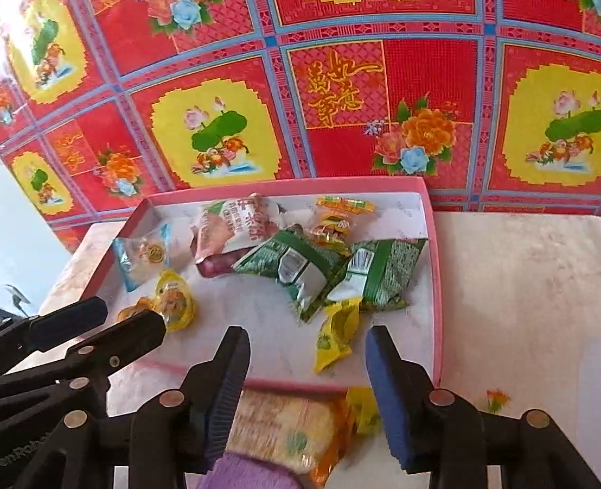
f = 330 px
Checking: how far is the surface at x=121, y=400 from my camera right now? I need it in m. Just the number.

0.205

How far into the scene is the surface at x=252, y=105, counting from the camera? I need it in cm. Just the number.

24.0

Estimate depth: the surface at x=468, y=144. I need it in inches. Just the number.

8.8

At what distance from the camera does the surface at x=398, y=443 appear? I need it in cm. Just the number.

7.0

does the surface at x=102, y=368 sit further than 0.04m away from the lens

Yes.

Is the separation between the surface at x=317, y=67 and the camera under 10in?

Yes.

